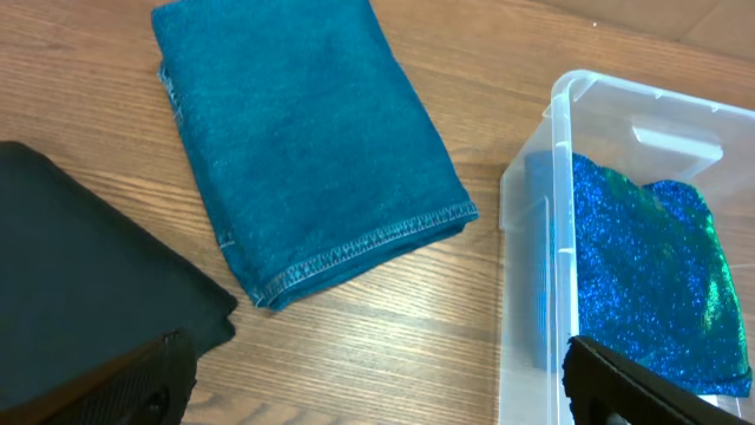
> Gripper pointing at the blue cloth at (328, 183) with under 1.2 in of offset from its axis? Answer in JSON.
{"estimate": false}
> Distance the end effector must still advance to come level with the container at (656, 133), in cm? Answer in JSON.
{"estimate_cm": 26.3}
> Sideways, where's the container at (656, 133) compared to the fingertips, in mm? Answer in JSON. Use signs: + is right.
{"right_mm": 247}
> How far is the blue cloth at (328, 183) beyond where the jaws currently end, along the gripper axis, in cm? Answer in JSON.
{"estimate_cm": 21.6}
